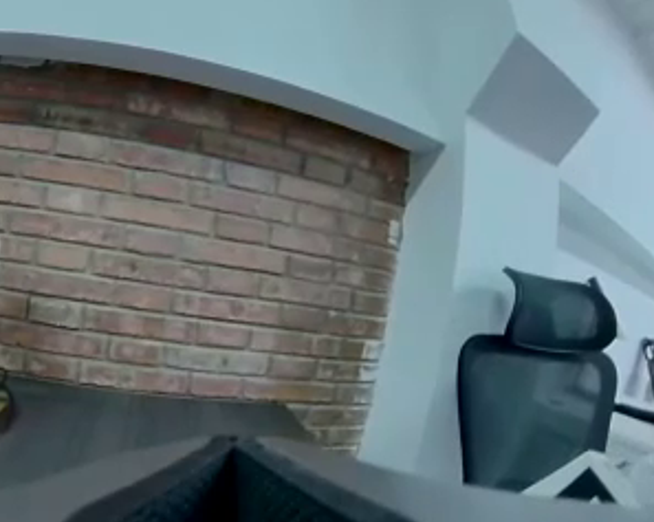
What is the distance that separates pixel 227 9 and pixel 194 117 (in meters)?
0.232

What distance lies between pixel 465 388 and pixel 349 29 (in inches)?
29.89

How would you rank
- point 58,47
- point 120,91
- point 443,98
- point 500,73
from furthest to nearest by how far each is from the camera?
1. point 443,98
2. point 500,73
3. point 120,91
4. point 58,47

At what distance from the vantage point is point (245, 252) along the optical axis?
70.1cm

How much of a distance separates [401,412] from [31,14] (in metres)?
1.138

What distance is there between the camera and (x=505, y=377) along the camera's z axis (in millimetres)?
625

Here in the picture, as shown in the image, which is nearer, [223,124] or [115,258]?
[115,258]

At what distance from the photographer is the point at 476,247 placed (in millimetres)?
745

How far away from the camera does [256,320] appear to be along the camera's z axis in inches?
28.11

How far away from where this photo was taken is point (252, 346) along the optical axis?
2.328ft

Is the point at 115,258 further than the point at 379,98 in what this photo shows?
No

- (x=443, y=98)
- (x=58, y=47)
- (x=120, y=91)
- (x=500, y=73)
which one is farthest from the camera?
(x=443, y=98)

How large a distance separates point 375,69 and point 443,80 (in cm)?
20.8

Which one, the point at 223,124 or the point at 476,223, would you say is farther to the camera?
the point at 476,223

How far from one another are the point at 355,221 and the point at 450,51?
49.8 centimetres

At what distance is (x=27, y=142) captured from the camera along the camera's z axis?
47.8 cm

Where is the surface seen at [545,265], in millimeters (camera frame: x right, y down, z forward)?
(592, 8, 872)

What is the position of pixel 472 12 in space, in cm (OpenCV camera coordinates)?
(38.0, -59.1, 71.0)

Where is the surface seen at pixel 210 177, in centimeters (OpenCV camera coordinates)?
(-24.0, -18.2, 66.3)

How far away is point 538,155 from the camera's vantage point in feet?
2.846

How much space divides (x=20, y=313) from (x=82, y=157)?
35.2 cm

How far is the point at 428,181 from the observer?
832 millimetres

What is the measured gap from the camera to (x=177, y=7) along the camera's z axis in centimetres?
49.6
